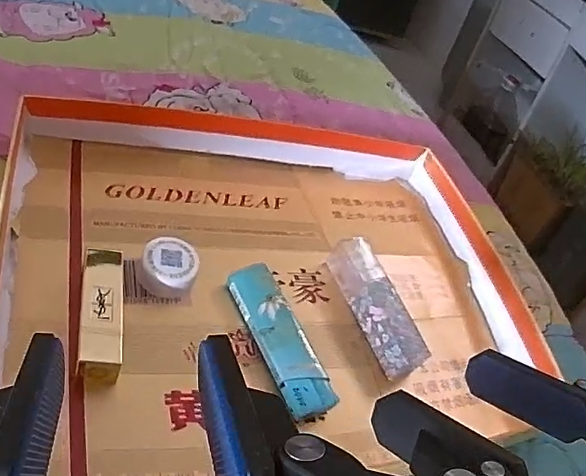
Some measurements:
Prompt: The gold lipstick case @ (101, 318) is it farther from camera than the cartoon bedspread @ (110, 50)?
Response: no

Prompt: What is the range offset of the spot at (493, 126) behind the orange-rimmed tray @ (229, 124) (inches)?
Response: I'd say 51 inches.

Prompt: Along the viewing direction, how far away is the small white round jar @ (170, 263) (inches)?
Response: 10 inches or so.

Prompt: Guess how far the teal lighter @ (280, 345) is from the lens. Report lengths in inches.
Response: Somewhere near 9 inches.

